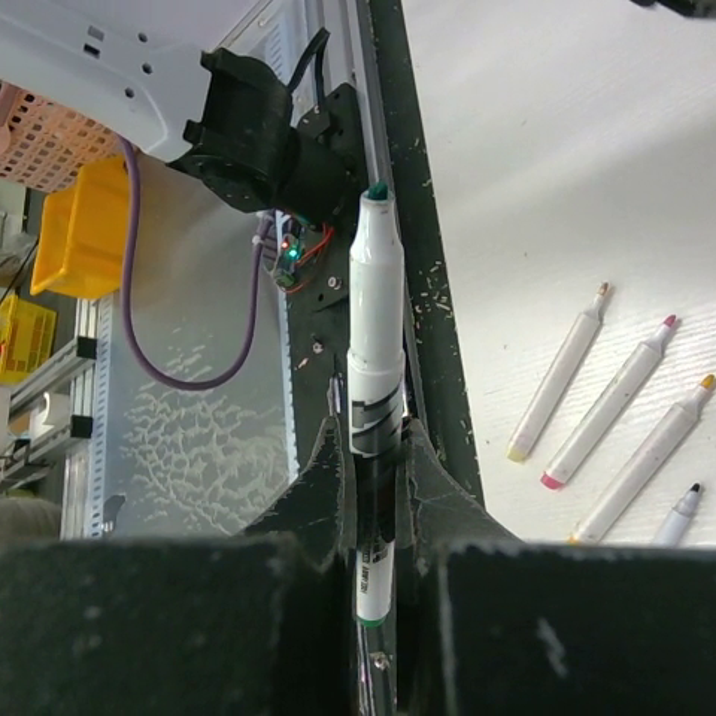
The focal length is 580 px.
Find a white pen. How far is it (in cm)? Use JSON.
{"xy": [578, 342], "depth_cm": 32.3}
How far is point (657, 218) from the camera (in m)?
0.311
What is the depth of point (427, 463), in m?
0.109
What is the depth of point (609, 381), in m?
0.312
